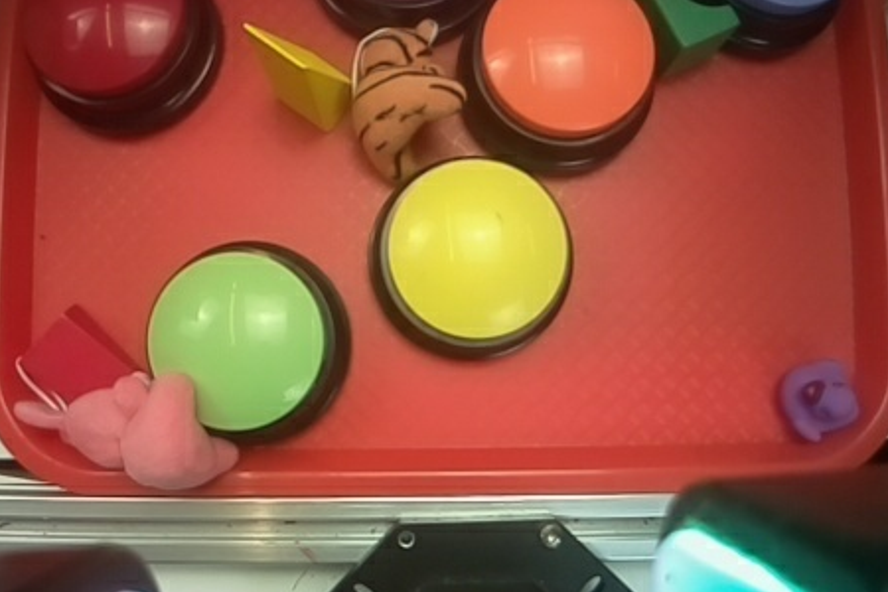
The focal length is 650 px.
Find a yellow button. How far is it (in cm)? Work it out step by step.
Pixel: (474, 249)
Endpoints: (370, 258), (571, 258)
Size in the image = 571 - 370 = 201 px
Physical size ≈ 8.1 cm
Depth = focal length × physical size / size in the image = 650 × 8.1 / 201 = 26.2 cm
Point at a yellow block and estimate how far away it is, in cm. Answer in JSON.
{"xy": [302, 74], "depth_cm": 23.6}
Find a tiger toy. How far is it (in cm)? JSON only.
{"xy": [401, 97], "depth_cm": 24.5}
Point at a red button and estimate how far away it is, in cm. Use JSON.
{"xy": [115, 18], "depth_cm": 25.5}
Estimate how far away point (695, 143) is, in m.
0.291
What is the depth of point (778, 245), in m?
0.290
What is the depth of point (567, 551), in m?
0.262
